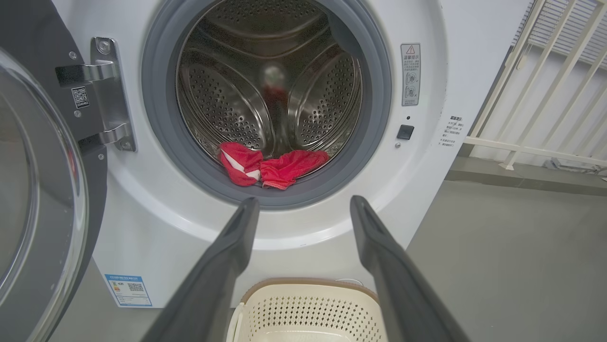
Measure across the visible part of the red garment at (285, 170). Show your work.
Actual size ≈ 13.5 cm
Edges: (262, 179), (328, 156)
Apparent size = √((328 − 262)² + (179 − 156)²) = 70 px
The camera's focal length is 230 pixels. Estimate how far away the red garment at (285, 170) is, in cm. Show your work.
Depth = focal length × actual size ÷ apparent size = 230 × 13.5 ÷ 70 = 44.4 cm
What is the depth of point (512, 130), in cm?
126.9
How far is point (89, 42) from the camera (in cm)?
23.9
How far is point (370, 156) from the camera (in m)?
0.36
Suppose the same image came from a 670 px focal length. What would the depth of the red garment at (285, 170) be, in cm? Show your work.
Depth = focal length × actual size ÷ apparent size = 670 × 13.5 ÷ 70 = 129.2 cm
